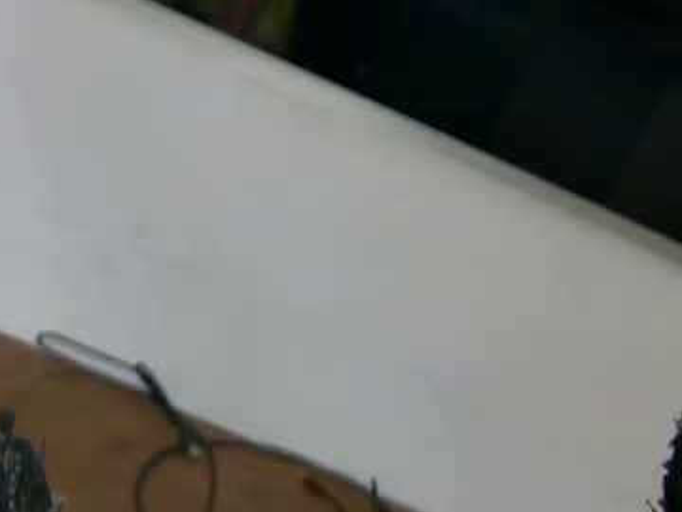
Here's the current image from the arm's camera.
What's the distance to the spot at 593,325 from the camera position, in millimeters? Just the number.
655
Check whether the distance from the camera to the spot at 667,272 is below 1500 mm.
yes
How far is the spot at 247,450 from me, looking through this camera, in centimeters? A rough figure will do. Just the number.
66
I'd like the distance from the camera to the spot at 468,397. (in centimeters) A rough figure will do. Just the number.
67
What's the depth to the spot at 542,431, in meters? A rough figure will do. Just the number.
0.67
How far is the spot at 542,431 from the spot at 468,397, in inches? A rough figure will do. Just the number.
4
